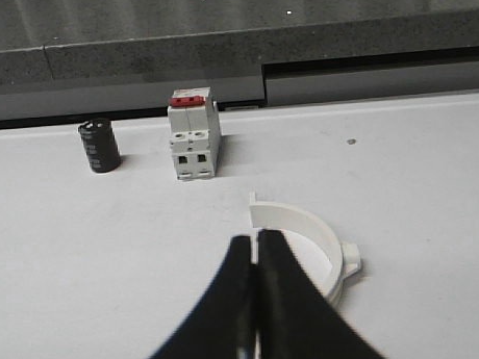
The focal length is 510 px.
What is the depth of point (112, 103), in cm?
59.5
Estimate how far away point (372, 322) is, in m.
0.315
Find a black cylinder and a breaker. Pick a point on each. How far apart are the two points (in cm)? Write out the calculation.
Black cylinder: pixel (97, 136), depth ≈ 48.5 cm
Breaker: pixel (192, 107), depth ≈ 45.6 cm
Offset across the image ≈ 9.6 cm
Depth offset = 48.5 - 45.6 = 2.9 cm
Straight-line distance = sqrt(offset across the image^2 + depth offset^2) = sqrt(9.6^2 + 2.9^2) = 10.0 cm
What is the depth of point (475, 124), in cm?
50.6
